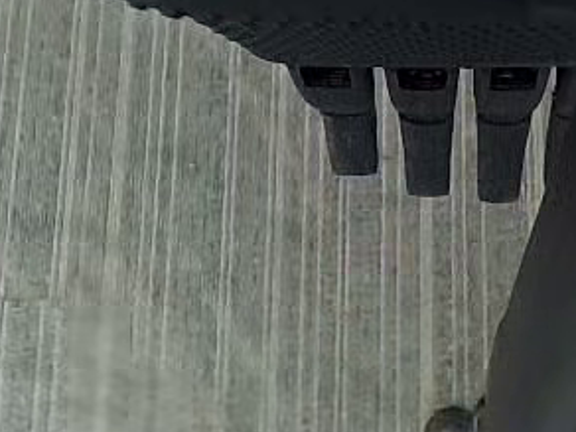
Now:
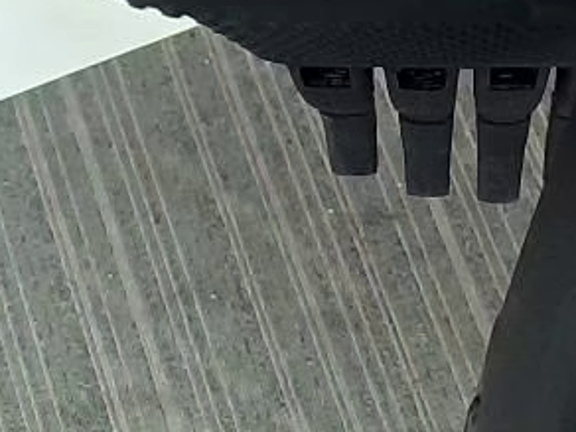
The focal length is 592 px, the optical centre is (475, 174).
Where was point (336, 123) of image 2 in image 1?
on the gripper
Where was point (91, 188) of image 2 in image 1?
[122, 25]
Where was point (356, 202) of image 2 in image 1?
hidden
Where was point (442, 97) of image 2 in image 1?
on the gripper
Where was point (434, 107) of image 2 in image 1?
on the gripper
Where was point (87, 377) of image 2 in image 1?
[51, 193]
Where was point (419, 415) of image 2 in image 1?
[335, 345]
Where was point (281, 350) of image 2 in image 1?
[234, 237]
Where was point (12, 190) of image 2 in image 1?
out of view
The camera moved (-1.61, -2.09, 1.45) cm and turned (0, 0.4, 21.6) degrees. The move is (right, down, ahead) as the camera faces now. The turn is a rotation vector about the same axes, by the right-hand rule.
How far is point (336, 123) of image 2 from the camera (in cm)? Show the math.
In image 1: it moves with the camera, so can't triangulate
Depth ≈ 14.4 cm
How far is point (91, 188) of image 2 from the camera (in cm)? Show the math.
In image 1: (122, 25)
Lens distortion: small
Corrected for the turn = (122, 25) rotated by (0, -0.4, -21.6) degrees = (86, 166)
Disparity in y = 166 − 188 = -22 px
Pixels from centre = 166 − 174 = -8 px
Depth = (focal length × move down − pixels from centre × move ahead) ÷ disparity = (592 × (-2.09) − (-8) × 1.45) ÷ (-22) = (-1237.28 − (-11.6)) ÷ (-22) = -1225.68 ÷ (-22) = 55.7 cm
